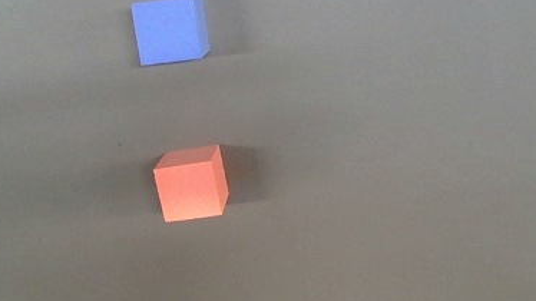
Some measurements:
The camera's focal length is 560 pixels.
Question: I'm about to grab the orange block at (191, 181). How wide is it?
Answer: 7.2 cm

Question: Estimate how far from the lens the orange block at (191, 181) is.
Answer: 57.1 cm

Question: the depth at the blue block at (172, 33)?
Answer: 52.9 cm

